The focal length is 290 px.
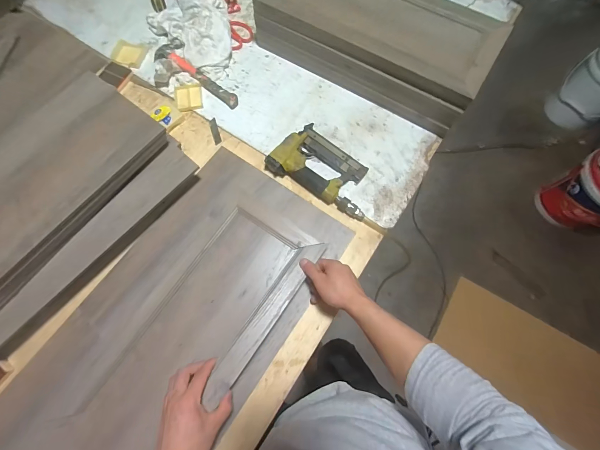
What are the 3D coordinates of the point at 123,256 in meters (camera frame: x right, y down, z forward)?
(-0.367, 0.064, 0.592)

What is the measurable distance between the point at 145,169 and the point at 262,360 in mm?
442

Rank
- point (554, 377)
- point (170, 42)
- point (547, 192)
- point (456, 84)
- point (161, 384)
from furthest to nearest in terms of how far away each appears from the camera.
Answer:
point (547, 192)
point (554, 377)
point (170, 42)
point (456, 84)
point (161, 384)

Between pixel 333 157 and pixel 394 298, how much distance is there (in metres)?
0.970

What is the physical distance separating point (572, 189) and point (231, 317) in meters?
1.717

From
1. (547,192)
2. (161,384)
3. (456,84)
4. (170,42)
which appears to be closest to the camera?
(161,384)

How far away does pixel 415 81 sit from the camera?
670 mm

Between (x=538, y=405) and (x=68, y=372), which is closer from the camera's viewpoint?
(x=68, y=372)

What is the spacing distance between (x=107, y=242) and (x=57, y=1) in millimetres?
839

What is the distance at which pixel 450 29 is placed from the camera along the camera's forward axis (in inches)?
24.74

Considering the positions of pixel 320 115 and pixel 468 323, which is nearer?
pixel 320 115

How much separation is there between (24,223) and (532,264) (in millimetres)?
2013

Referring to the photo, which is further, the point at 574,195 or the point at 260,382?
the point at 574,195

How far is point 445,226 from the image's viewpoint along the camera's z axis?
5.712ft

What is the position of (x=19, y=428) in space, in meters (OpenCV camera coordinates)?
(-0.496, 0.358, 0.508)

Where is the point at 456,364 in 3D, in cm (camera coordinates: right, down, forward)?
(18.9, 17.0, 36.9)

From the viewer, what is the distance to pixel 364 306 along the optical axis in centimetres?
46.7

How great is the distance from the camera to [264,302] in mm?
536

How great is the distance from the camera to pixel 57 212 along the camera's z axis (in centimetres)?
49.6

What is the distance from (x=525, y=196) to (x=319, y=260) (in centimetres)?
155.7

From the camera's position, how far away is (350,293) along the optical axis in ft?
1.593

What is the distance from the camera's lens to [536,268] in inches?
61.64

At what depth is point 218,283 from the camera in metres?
0.578
